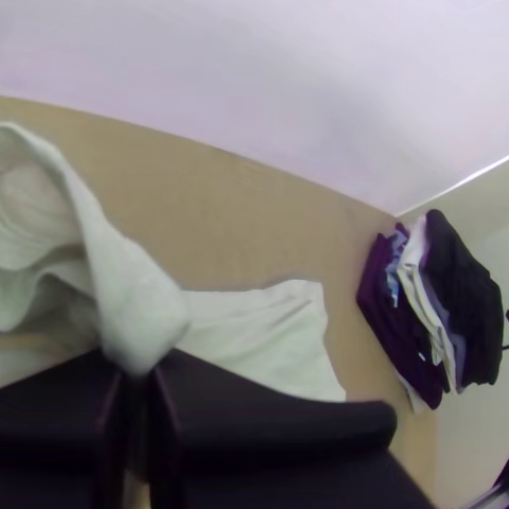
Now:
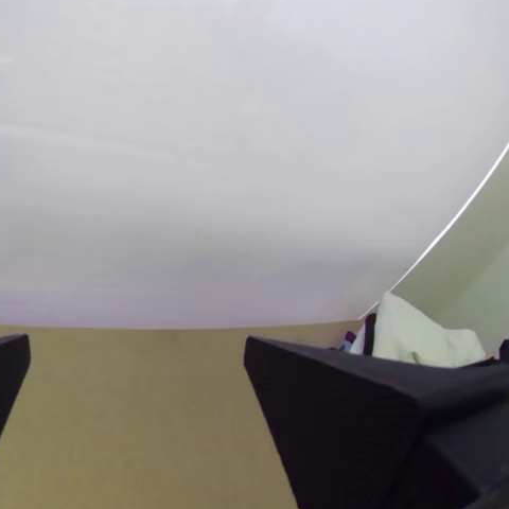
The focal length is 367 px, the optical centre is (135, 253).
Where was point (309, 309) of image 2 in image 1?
[348, 189]
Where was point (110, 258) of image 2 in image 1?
[171, 50]
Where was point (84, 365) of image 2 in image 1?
[124, 169]
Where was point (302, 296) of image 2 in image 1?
[349, 172]
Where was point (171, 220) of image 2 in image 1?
[259, 21]
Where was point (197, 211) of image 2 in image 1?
[290, 23]
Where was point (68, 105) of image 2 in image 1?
out of view
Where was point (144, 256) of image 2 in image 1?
[213, 58]
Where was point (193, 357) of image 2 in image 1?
[251, 193]
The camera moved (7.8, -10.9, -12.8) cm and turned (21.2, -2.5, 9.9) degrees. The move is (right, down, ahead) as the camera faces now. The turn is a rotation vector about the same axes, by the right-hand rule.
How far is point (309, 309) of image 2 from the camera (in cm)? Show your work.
Match in image 1: (348, 189)
Lens distortion: too large to triangulate
Depth ≈ 91.4 cm
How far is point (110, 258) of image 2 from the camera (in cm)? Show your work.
Match in image 1: (171, 50)
Lens distortion: too large to triangulate
Depth ≈ 62.2 cm
